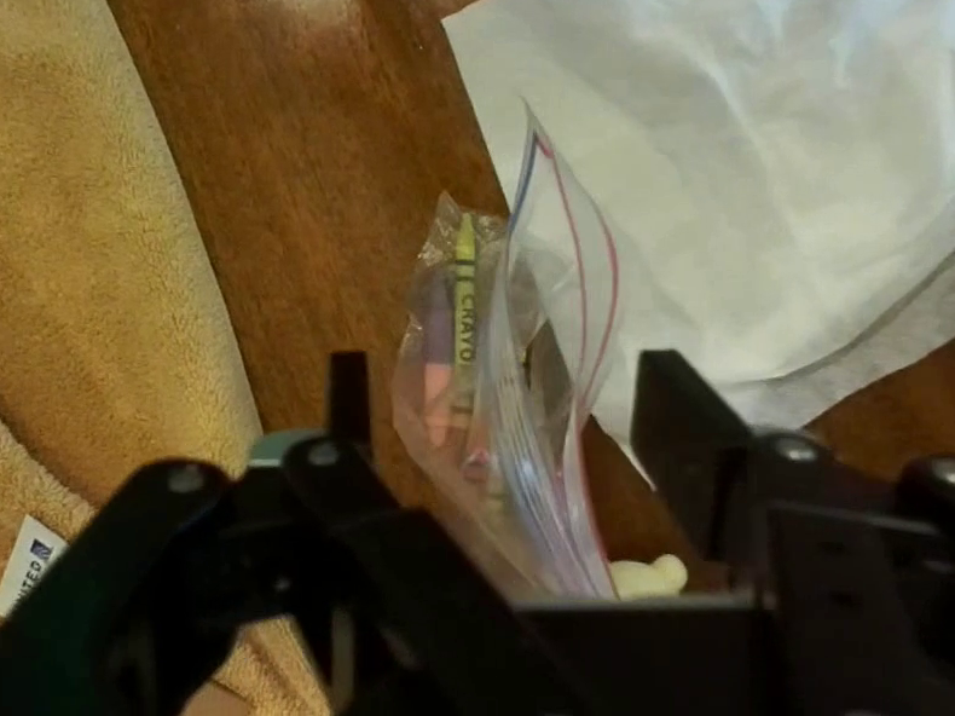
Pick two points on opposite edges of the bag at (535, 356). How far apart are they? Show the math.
Actual span ~ 8.0 cm
Opposite edges: (401, 355), (612, 358)
Apparent span = sqrt((612 - 401)**2 + (358 - 355)**2) = 211 px
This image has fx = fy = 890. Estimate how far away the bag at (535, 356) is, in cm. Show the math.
Distance from the camera = focal length * actual span / apparent span = 890 * 8.0 / 211 = 33.7 cm
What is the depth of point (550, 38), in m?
0.34
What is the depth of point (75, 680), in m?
0.08
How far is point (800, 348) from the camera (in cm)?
31.6
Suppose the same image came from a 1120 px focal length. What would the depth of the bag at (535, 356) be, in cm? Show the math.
Distance from the camera = focal length * actual span / apparent span = 1120 * 8.0 / 211 = 42.5 cm
